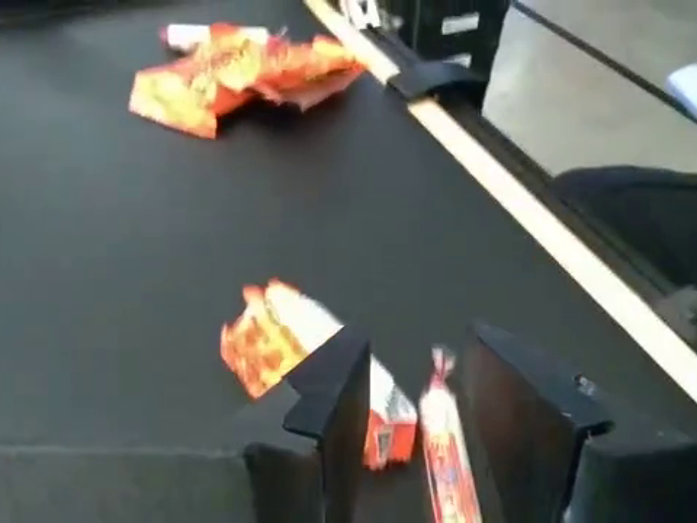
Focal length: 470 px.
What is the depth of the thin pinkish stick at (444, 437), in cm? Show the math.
Actual span ≈ 1.2 cm
Edge pixels: (423, 441), (461, 434)
Span in the image = sqrt((461 - 423)^2 + (441 - 434)^2) = 39 px
Distance from the camera = focal length * actual span / span in the image = 470 * 1.2 / 39 = 14.5 cm
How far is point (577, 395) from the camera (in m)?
0.068
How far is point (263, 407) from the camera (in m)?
0.066
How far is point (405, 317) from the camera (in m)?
0.178
